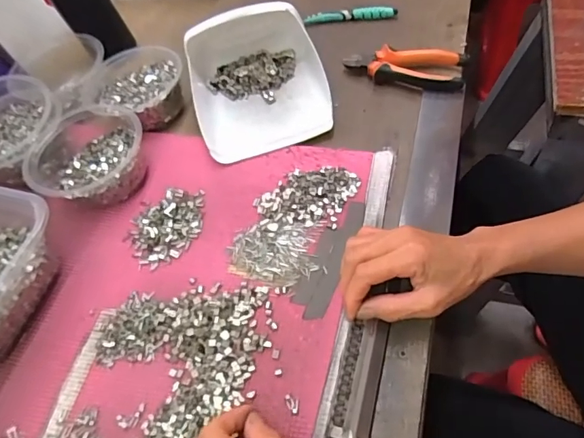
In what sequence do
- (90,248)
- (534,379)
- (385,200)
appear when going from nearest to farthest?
(385,200) < (90,248) < (534,379)

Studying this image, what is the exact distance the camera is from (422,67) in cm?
54.3

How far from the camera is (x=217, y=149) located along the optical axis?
525 mm

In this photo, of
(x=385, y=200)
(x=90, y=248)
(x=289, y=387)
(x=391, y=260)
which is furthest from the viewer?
(x=90, y=248)

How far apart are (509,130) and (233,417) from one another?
875 millimetres

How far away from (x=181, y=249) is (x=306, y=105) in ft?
0.719

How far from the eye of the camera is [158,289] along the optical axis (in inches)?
18.48

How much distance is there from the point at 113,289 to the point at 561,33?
63.9cm

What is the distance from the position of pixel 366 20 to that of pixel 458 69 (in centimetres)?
16.7

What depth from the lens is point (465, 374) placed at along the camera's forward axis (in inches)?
39.39

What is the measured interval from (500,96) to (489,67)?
21.20 inches

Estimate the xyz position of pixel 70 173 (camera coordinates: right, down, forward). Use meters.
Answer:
(-0.236, -0.053, 0.540)

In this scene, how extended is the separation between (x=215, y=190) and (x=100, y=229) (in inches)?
4.81

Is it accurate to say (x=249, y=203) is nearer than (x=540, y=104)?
Yes

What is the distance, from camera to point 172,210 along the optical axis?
1.636 ft

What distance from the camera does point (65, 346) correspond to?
46.3 centimetres

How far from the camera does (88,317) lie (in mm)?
473

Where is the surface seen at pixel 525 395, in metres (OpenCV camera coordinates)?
(0.300, 0.223, 0.573)

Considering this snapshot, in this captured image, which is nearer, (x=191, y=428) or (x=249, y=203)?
(x=191, y=428)

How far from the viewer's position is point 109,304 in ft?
1.560

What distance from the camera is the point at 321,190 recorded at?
0.471 metres

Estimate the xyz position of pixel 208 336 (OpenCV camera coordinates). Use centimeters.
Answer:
(-6.7, 9.7, 42.1)

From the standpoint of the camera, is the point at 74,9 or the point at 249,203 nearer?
the point at 249,203
